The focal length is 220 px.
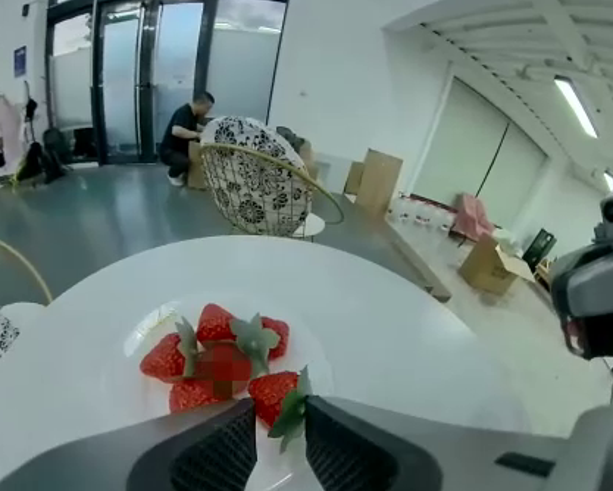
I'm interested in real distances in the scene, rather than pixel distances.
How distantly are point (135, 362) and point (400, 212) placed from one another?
3.794 metres

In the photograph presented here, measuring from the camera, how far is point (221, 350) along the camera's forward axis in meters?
0.114

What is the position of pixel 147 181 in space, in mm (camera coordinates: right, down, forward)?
(-1966, -905, 2438)

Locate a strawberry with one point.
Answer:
(271, 391)

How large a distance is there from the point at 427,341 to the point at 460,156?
438.8cm

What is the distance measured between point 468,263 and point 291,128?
9.374 feet

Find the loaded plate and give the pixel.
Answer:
(130,352)

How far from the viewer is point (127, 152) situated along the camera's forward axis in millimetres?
2689

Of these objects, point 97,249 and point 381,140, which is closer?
point 97,249

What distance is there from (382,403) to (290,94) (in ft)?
10.541

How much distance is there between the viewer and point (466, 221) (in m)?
3.645

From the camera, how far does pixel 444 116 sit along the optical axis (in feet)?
10.124

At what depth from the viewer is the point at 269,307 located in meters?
0.193

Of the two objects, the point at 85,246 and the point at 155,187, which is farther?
the point at 155,187

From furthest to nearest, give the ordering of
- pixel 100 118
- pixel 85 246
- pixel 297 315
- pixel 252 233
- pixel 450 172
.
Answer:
pixel 450 172
pixel 100 118
pixel 85 246
pixel 252 233
pixel 297 315

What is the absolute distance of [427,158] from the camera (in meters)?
3.391

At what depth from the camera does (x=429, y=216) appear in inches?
142.89

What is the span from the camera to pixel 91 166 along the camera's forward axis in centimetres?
257.4

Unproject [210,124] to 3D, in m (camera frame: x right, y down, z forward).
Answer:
(-0.237, -0.329, 0.537)
